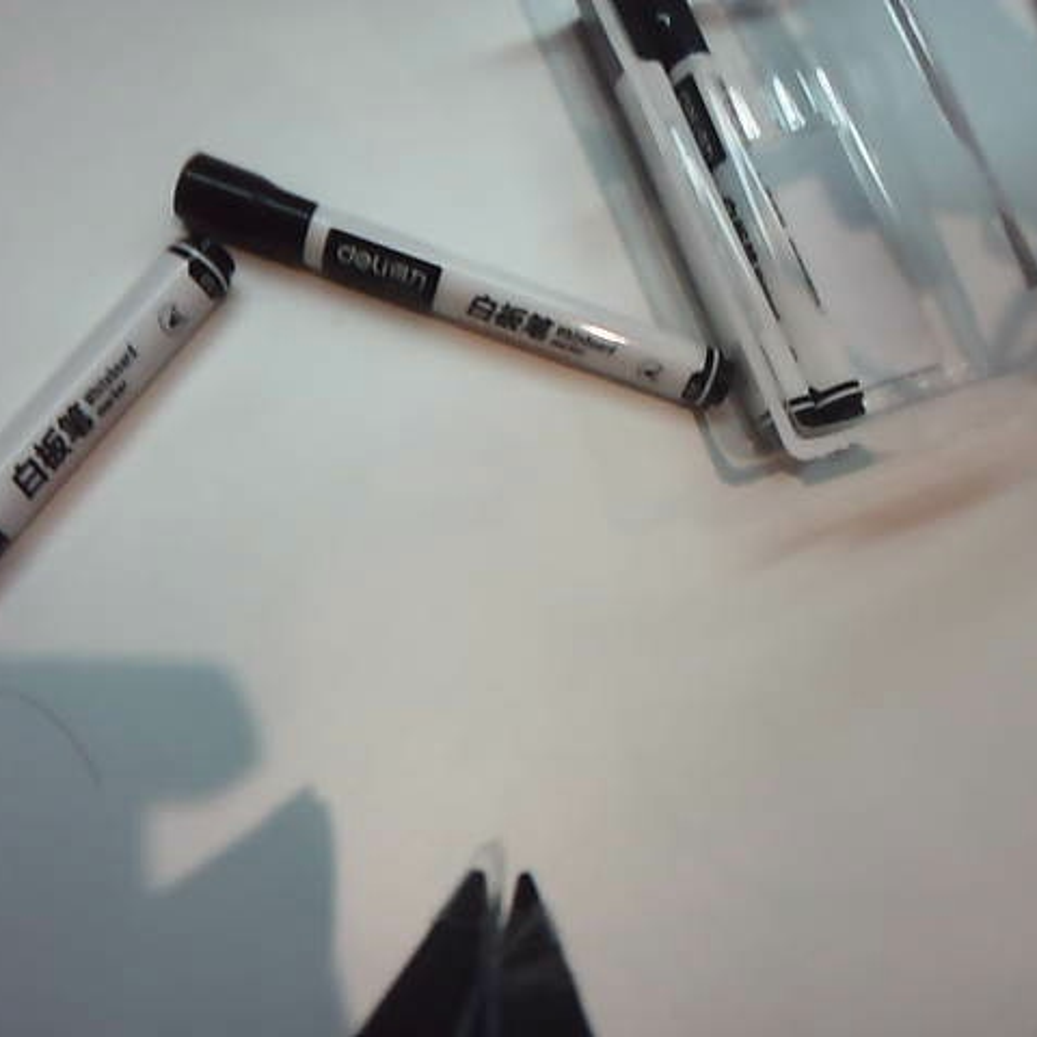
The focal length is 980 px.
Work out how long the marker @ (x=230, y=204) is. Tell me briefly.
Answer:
14 cm.
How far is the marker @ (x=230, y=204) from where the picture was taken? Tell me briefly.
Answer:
It's roughly 24 cm from the lens.
